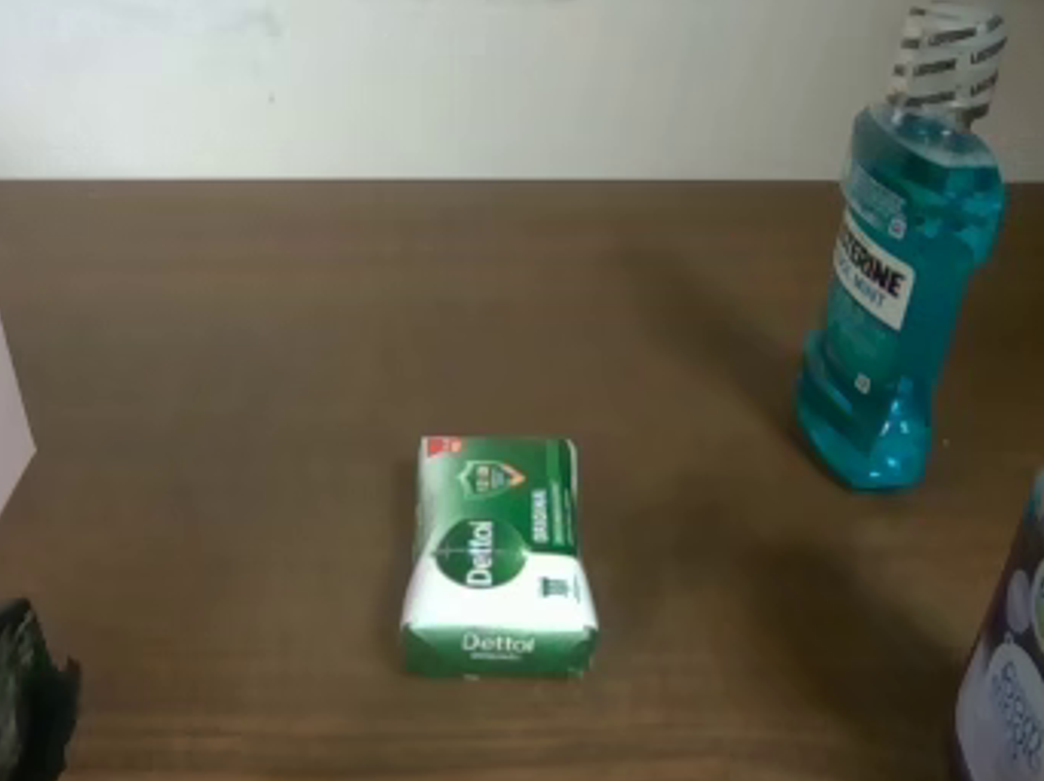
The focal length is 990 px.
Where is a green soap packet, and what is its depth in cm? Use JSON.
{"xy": [496, 596], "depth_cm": 28.9}
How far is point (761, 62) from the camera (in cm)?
61.1
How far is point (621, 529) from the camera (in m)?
0.36
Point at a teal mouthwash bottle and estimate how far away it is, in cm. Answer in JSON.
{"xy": [923, 181], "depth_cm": 32.8}
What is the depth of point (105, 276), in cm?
50.4
